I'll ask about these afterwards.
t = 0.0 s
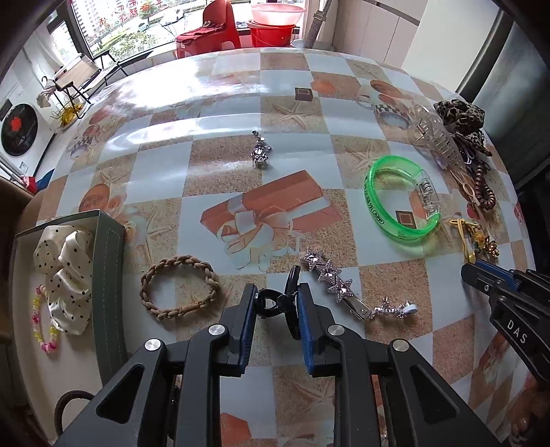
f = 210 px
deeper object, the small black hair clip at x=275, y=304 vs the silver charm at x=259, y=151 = the silver charm
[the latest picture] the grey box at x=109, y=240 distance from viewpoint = 12.6 cm
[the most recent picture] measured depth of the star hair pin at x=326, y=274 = 13.7 cm
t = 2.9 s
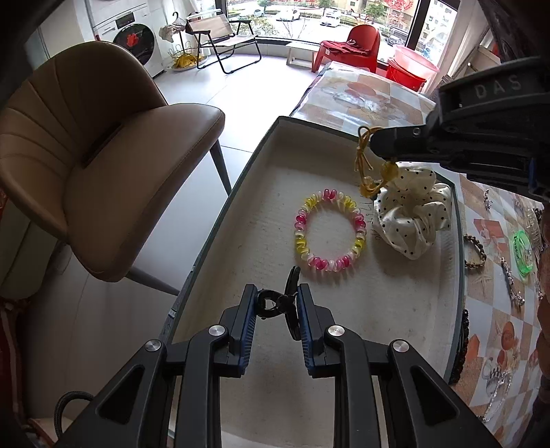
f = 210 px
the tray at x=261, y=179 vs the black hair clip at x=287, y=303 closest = the black hair clip
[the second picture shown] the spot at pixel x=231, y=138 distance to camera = 101.4 cm
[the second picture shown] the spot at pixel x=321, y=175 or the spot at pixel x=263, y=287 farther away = the spot at pixel x=321, y=175
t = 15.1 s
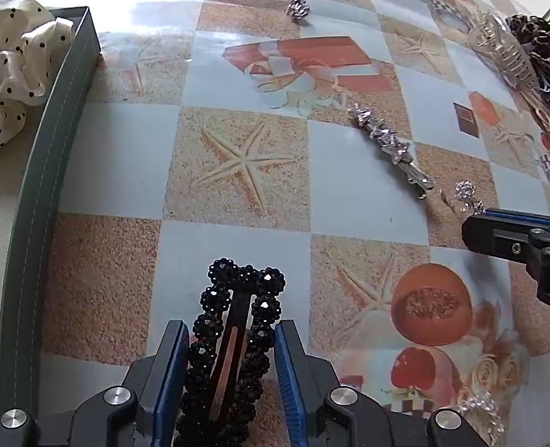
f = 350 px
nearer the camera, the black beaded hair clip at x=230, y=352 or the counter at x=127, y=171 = the black beaded hair clip
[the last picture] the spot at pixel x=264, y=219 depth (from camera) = 15.6 cm
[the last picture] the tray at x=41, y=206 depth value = 11.9 cm
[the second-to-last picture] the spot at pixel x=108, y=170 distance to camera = 36.6 cm
